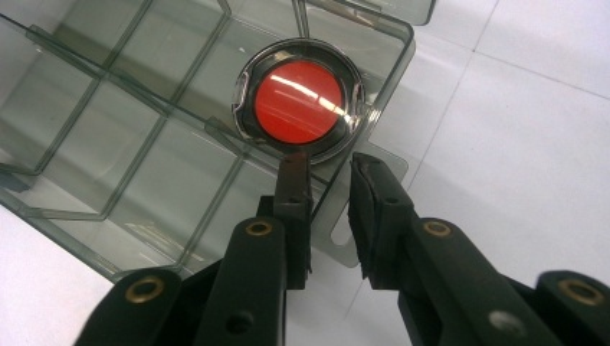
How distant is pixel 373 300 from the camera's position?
0.133 metres

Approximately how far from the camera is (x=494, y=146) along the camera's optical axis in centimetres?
13.9

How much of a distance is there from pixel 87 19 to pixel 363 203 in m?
0.196

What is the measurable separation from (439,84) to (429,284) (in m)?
0.114

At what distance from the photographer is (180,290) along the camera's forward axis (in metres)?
0.060

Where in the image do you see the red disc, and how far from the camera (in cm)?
[299,101], 13.7 cm

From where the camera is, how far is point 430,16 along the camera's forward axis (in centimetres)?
15.4

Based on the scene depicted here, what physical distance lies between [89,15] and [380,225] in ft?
0.674

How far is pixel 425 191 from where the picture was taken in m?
0.139

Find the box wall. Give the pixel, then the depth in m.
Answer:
(108, 144), 0.162 m

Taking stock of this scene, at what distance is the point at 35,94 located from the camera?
17.4 centimetres

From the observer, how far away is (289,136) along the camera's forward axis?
0.129 meters

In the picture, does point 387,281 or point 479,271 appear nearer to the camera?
point 479,271

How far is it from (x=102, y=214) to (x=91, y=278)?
3.1cm

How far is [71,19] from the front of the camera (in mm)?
181

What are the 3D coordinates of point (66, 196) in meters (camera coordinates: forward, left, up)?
(0.160, 0.122, -0.012)

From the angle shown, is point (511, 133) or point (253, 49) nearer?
point (511, 133)

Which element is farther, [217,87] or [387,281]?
[217,87]

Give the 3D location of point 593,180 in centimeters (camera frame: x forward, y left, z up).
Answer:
(13.1, -12.3, -0.3)
